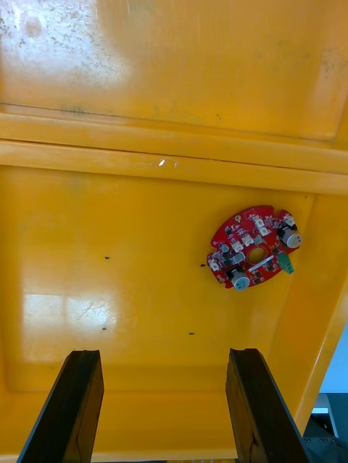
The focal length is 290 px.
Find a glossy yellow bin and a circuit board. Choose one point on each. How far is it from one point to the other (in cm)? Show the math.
Glossy yellow bin: at (117, 158), depth ≈ 18.1 cm
Circuit board: at (235, 244), depth ≈ 26.5 cm
Offset in the image plane ≈ 11.3 cm
Depth offset = 26.5 − 18.1 = 8.4 cm
Straight-line distance = √(offset in the image plane² + depth offset²) = √(11.3² + 8.4²) = 14.1 cm
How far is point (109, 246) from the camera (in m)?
0.271
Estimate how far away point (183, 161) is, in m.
0.185
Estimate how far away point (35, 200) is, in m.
0.250
